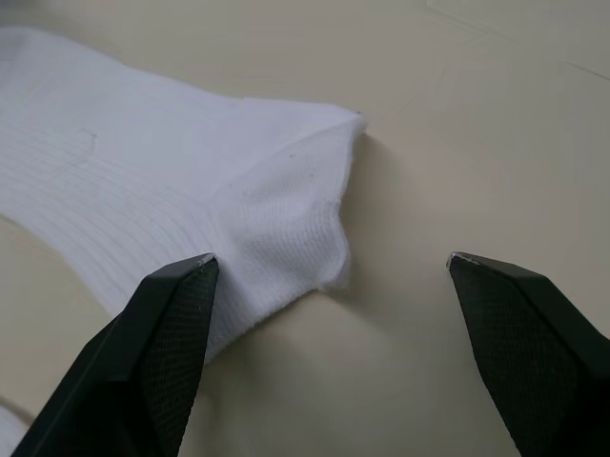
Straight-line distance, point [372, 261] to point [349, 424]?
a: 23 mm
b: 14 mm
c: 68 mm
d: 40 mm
d: 40 mm
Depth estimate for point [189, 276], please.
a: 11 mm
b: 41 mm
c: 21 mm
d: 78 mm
d: 78 mm
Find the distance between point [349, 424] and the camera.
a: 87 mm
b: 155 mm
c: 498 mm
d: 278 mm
a: 87 mm
